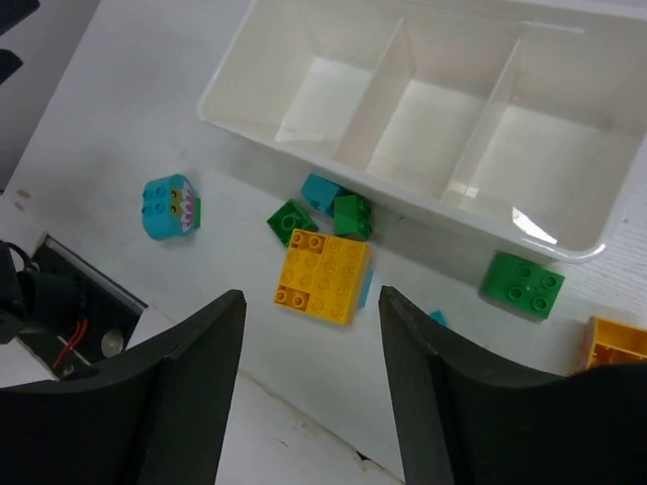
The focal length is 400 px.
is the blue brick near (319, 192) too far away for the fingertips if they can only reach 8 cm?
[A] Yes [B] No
A
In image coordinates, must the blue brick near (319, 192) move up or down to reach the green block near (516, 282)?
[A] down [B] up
A
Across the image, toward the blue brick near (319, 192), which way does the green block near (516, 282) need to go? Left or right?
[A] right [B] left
B
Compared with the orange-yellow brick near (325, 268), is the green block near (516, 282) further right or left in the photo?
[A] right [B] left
A
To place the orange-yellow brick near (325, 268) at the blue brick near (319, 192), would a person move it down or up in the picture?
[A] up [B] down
A
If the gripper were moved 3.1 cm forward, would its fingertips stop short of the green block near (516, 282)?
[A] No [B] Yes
B
